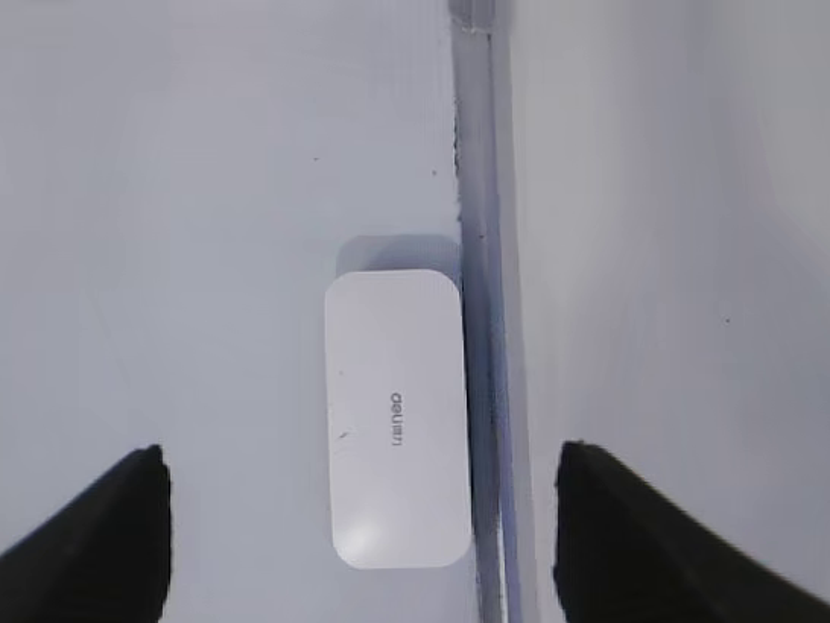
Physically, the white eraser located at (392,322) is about 5.4 inches in length.
